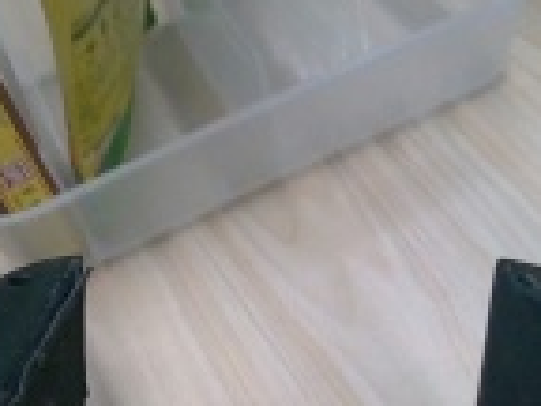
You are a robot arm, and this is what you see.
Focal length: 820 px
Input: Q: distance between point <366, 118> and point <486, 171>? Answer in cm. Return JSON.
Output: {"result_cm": 4.9}
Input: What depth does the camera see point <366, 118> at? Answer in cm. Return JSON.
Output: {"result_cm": 31.3}
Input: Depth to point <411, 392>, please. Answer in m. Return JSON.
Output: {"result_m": 0.260}
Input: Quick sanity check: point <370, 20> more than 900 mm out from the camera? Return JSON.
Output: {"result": false}
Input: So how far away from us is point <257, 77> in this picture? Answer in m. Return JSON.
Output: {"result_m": 0.367}
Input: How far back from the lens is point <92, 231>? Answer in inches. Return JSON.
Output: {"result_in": 11.3}
